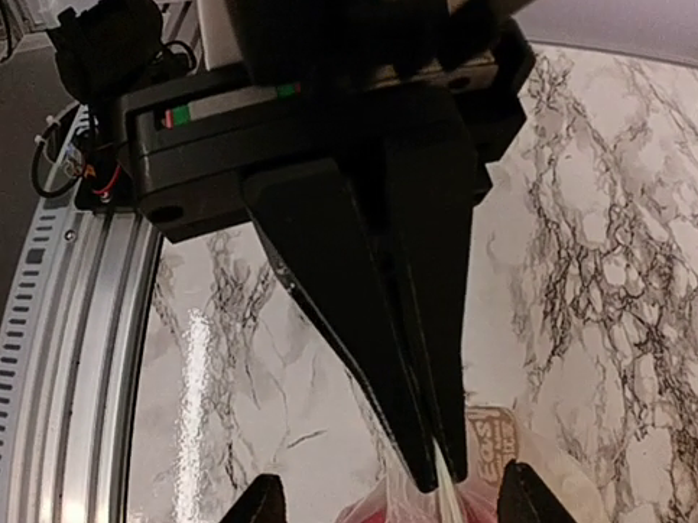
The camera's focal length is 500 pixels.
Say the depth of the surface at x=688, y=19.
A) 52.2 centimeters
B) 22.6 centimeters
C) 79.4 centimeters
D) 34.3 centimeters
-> A
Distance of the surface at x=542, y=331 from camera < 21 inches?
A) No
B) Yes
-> B
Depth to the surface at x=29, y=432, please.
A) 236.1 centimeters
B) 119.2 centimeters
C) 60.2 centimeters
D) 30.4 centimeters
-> D
